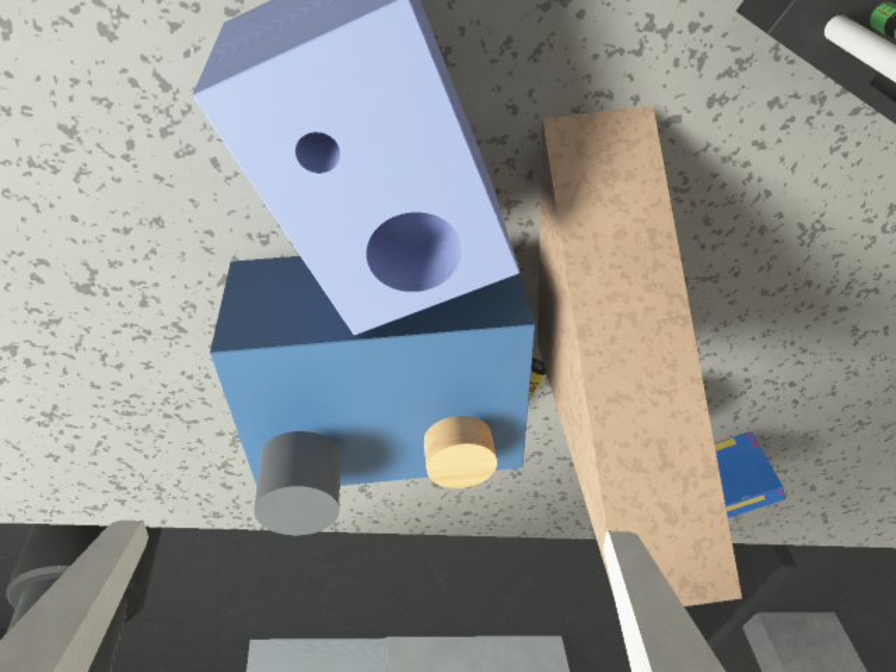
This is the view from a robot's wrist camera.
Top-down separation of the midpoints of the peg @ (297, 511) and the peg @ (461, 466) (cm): 7.7
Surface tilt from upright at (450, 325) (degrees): 2
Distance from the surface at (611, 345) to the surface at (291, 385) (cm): 13.9
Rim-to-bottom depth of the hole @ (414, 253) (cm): 3.2
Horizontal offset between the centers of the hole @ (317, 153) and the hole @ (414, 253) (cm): 5.2
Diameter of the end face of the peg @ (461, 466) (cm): 3.4
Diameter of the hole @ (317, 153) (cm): 1.5
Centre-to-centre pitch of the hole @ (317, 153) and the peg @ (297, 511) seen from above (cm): 16.4
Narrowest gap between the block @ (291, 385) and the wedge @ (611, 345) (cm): 1.6
